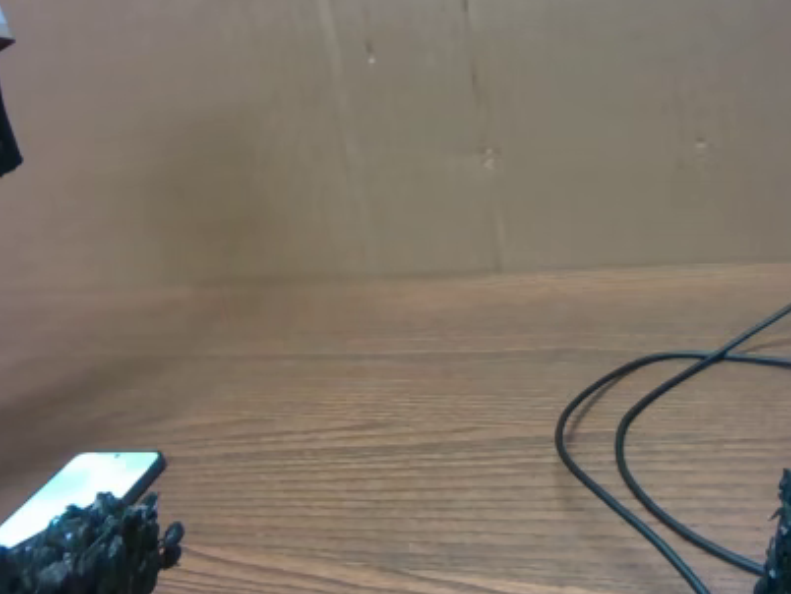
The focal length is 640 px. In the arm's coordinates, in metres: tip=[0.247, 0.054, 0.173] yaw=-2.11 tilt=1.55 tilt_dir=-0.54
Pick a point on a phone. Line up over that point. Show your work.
Phone: at (121, 473)
Going straight down, the gripper lands: below the picture
Offset right in the picture ~ -0.262 m
Offset up in the picture ~ 0.260 m
Picture right, in the arm's axes = (cos(yaw), sin(yaw)) = (cos(-2.11), sin(-2.11)) = (-0.513, -0.858)
Picture up, in the arm's axes = (-sin(yaw), cos(yaw)) = (0.858, -0.513)
Move = offset right * picture right + offset up * picture up = -0.262 * (-0.513, -0.858) + 0.260 * (0.858, -0.513) = (0.357, 0.091) m
New position = tip + move = (0.247, 0.054) + (0.357, 0.091) = (0.604, 0.145) m
Length of the move = sqrt(0.357**2 + 0.091**2) = 0.368 m
Lined up already (within 0.02 m)? 0.368 >= 0.02, so no
